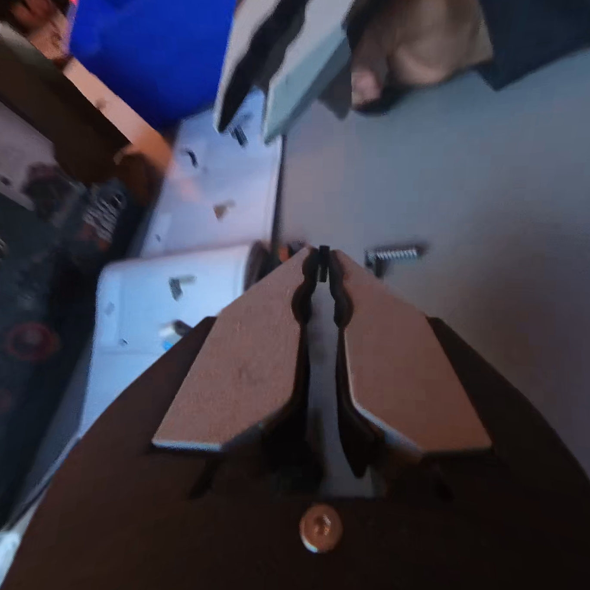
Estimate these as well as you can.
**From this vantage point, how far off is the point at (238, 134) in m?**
0.336 m

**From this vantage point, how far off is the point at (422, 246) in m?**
0.214 m

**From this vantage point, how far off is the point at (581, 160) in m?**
0.193 m

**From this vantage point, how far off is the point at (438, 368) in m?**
0.078 m

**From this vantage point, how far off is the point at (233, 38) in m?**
0.191 m

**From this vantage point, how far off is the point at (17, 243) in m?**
0.257 m

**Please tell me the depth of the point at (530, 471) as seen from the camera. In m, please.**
0.058 m

